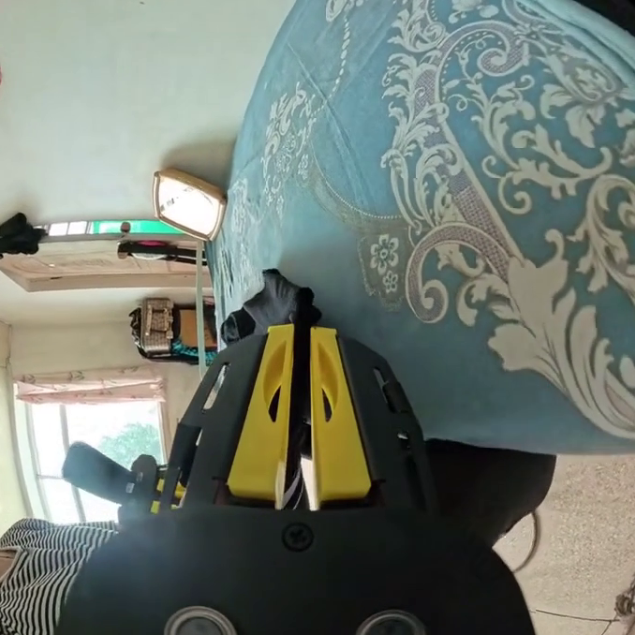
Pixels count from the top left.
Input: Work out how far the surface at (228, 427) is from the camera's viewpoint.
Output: Estimated at 6.9cm.
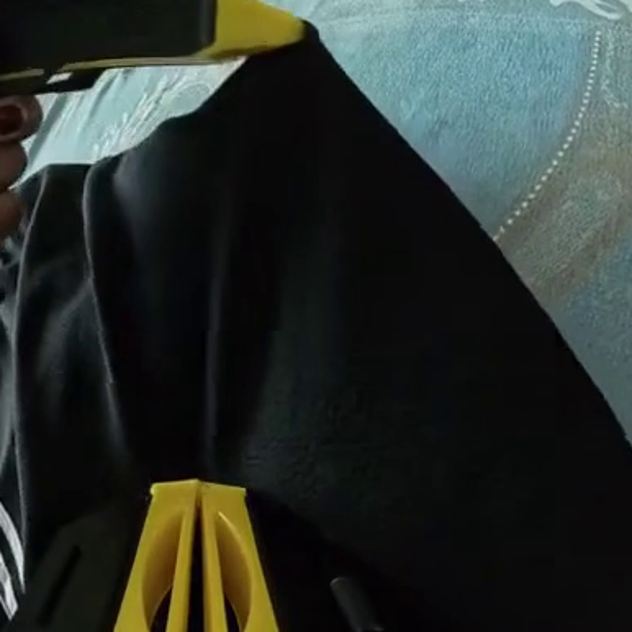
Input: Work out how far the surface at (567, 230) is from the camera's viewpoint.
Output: Estimated at 14.0cm.
